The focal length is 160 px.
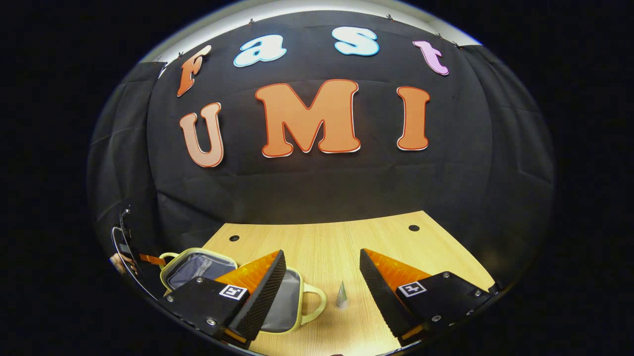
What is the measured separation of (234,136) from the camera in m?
0.498

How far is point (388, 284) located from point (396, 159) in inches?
22.60

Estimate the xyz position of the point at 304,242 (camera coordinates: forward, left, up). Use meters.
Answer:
(0.597, 0.051, -0.269)

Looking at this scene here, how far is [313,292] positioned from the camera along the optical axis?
0.356 meters

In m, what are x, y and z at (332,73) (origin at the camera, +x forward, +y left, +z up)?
(0.407, -0.048, 0.410)

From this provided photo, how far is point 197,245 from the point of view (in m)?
0.631

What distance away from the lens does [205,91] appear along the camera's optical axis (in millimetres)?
401

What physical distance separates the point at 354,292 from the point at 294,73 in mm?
782

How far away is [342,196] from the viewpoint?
0.635 m

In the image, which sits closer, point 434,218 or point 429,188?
point 429,188

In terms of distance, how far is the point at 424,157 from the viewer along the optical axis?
0.554 meters

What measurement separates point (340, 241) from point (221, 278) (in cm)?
56.1

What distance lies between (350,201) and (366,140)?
0.290 m

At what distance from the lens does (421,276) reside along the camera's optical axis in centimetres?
7.6

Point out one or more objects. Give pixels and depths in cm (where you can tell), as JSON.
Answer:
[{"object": "small skin care tube", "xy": [341, 296]}, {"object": "table", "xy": [347, 242], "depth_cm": 57.3}, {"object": "suitcase", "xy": [198, 264], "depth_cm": 36.1}]

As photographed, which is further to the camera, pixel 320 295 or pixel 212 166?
pixel 212 166

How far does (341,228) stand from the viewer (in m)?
0.668

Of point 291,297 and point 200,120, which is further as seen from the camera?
point 200,120
